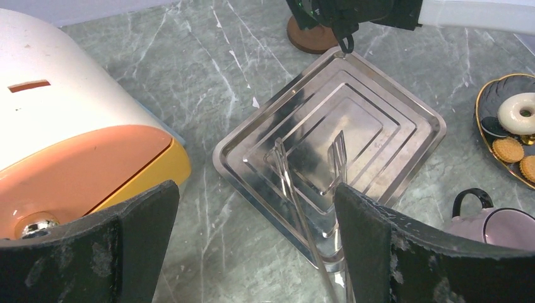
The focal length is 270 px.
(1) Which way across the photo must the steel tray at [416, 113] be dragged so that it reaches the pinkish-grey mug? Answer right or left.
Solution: right
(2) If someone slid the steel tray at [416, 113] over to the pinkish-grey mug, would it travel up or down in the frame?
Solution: down
